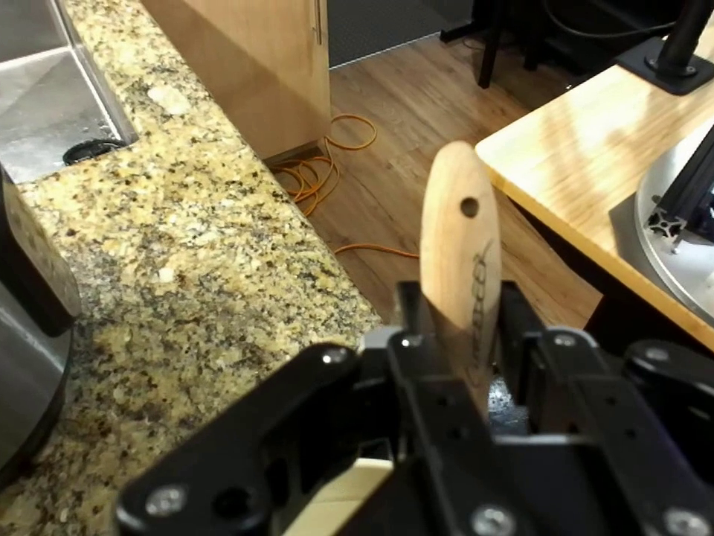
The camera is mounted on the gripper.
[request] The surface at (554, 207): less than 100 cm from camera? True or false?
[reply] True.
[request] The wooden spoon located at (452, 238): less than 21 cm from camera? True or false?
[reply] True.
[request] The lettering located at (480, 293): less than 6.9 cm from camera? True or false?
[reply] False.
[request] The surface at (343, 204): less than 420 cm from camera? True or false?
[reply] True.
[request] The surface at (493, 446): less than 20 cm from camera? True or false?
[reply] True.
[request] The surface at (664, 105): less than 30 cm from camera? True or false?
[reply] False.
